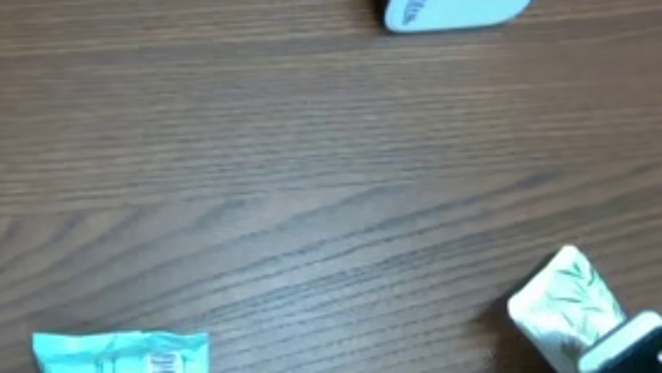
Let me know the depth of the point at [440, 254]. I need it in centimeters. 43.0 centimeters from the camera.
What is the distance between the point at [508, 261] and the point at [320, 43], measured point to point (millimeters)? I'd say 165 millimeters.
